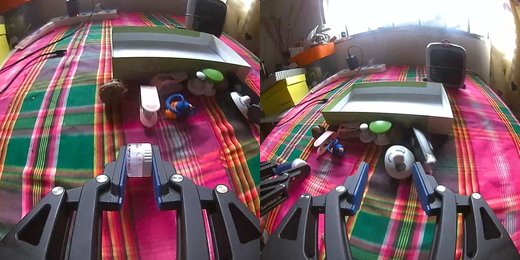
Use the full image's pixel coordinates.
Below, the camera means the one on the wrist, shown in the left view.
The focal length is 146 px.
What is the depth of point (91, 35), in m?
0.31
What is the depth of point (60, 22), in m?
0.38
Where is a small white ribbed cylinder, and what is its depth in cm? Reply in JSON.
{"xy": [139, 163], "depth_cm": 10.3}
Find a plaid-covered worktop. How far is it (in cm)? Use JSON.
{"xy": [48, 132], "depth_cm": 13.7}
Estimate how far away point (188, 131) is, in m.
0.15
